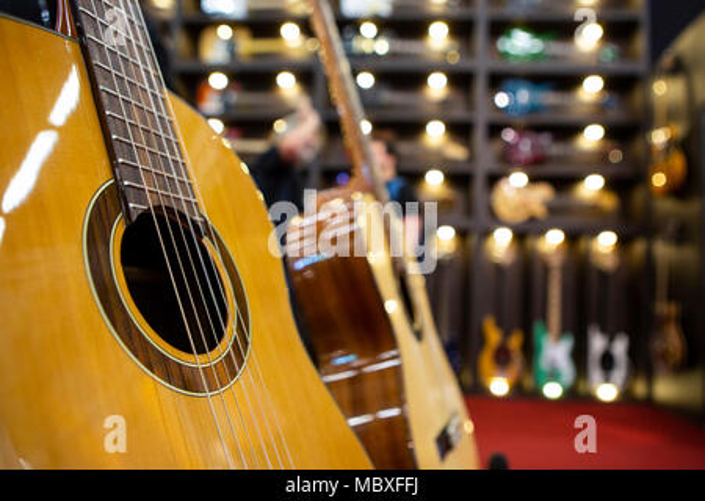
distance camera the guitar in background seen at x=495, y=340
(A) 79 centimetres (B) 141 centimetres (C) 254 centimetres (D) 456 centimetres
(D) 456 centimetres
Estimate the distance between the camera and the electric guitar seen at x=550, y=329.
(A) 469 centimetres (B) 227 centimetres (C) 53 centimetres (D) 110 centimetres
(A) 469 centimetres
